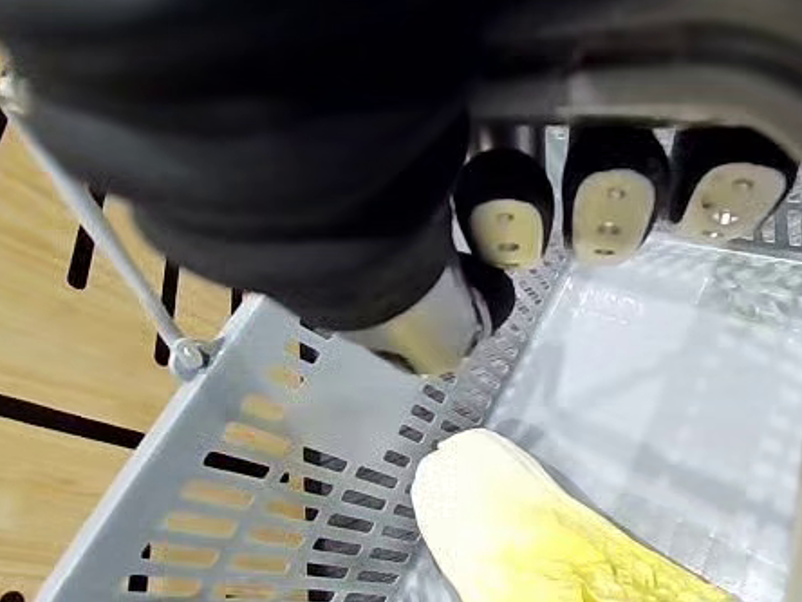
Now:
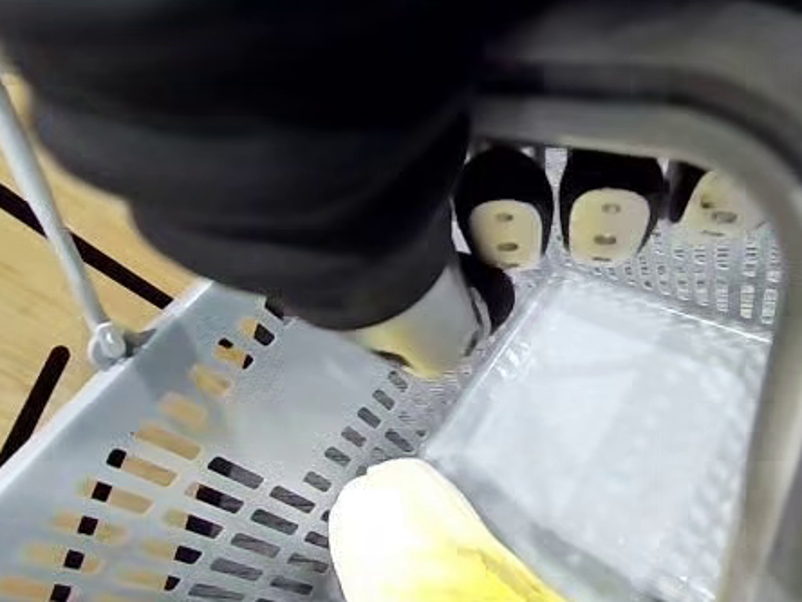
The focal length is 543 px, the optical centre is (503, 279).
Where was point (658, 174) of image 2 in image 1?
on the gripper
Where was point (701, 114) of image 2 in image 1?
on the gripper
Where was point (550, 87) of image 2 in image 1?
on the gripper
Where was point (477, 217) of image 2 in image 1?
on the gripper
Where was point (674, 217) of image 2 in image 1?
on the gripper
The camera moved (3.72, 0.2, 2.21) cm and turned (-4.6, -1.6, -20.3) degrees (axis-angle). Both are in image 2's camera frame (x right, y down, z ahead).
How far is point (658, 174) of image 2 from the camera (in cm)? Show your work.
Same point in image 1: it moves with the camera, so can't triangulate
Depth ≈ 9.4 cm
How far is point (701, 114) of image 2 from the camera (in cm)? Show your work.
Same point in image 1: it moves with the camera, so can't triangulate
Depth ≈ 6.0 cm
